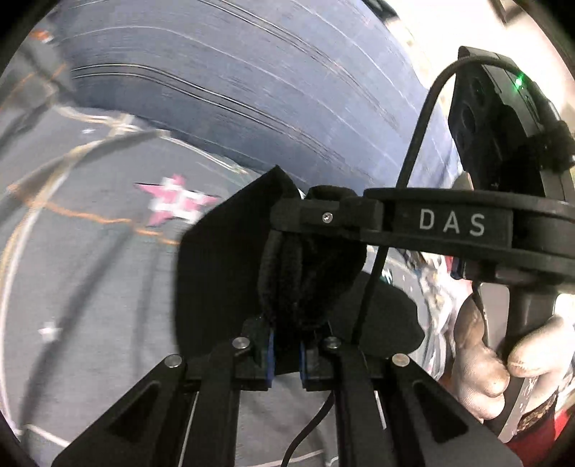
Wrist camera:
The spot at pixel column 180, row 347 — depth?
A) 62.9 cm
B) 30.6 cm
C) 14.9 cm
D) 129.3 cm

C

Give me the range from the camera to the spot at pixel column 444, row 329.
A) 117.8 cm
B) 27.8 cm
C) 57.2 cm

C

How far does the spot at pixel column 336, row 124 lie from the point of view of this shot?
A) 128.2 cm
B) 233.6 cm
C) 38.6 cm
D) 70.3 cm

C

